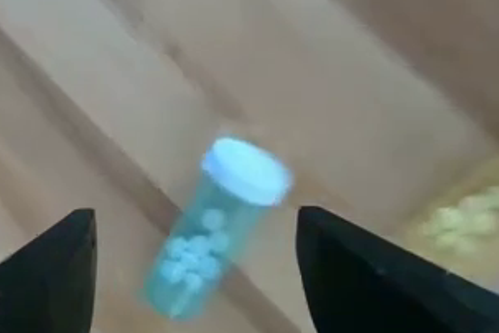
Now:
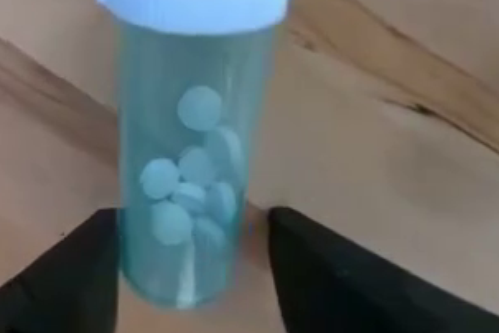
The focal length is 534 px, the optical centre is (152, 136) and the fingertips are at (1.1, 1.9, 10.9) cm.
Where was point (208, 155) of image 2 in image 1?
[208, 242]
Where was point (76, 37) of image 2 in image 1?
[181, 177]
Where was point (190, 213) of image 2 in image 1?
[185, 269]
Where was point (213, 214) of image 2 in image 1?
[199, 272]
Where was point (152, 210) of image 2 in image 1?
[166, 262]
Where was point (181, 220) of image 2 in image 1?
[181, 271]
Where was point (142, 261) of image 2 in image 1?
[160, 293]
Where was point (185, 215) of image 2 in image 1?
[183, 269]
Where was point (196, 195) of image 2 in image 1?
[192, 260]
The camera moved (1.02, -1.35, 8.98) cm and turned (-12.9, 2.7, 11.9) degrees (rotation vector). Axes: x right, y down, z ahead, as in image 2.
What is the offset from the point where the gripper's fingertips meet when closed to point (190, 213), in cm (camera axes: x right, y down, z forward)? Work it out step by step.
In image 1: (185, 269)
Lens distortion: small
Without the rotation = (185, 269) rotated by (12.9, -2.7, -11.9) degrees = (173, 140)
Disparity in y = 140 - 213 = -73 px
Pixels from centre = 140 - 136 = 4 px
Depth = (focal length * move down - pixels from centre * move ahead) / disparity = (534 * (-1.35) - 4 * 8.98) / (-73) = (-720.9 - 35.92) / (-73) = -756.82 / (-73) = 10.4 cm
Right of the camera = (x - centre x) * depth / focal length = (190 - 152) * 10.4 / 534 = 0.7 cm
Down from the camera = (y - centre y) * depth / focal length = (213 - 136) * 10.4 / 534 = 1.5 cm
Offset = (right, down, depth) - fingertips = (0.7, 1.5, 10.4) - (1.1, 1.9, 10.9) = (-0.4, -0.4, -0.5) cm
Between the fingers? yes
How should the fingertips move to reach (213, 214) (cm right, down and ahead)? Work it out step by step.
In image 1: (199, 272)
Lens distortion: small
Without the rotation = (199, 272) rotated by (12.9, -2.7, -11.9) degrees = (187, 140)
Disparity in y = 140 - 214 = -74 px
Pixels from centre = 140 - 136 = 4 px
Depth = (focal length * move down - pixels from centre * move ahead) / disparity = (534 * (-1.35) - 4 * 8.98) / (-74) = (-720.9 - 35.92) / (-74) = -756.82 / (-74) = 10.2 cm
Right of the camera = (x - centre x) * depth / focal length = (213 - 152) * 10.2 / 534 = 1.2 cm
Down from the camera = (y - centre y) * depth / focal length = (214 - 136) * 10.2 / 534 = 1.5 cm
Offset = (right, down, depth) - fingertips = (1.2, 1.5, 10.2) - (1.1, 1.9, 10.9) = (0.1, -0.4, -0.7) cm
Between the fingers? yes
